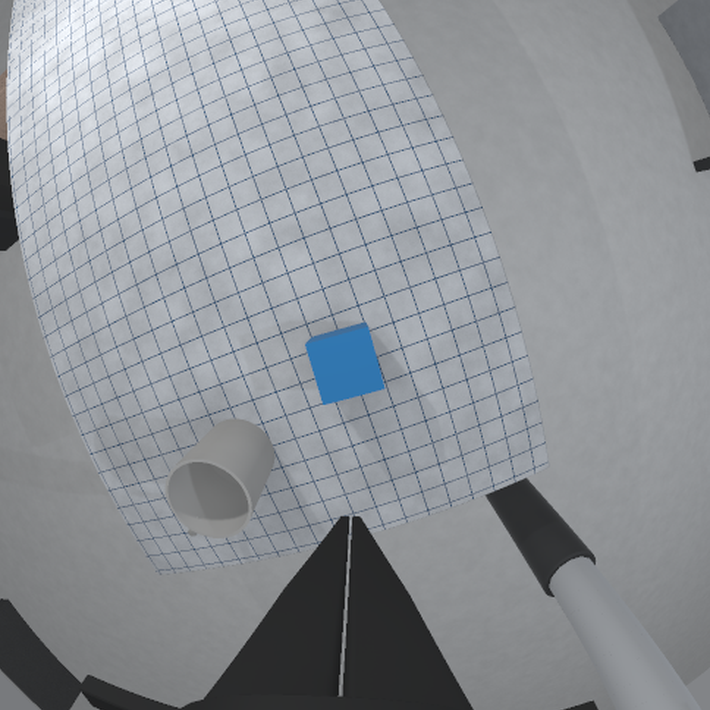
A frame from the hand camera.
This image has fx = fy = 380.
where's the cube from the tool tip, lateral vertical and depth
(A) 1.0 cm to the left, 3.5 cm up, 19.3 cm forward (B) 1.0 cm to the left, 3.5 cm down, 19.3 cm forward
(A)
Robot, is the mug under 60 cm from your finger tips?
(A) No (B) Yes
(B)
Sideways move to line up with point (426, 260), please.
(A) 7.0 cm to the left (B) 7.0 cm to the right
(B)
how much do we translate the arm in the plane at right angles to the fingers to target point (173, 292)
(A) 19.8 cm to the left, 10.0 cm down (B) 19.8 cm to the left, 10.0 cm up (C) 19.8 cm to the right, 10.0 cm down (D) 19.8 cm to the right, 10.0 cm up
(B)
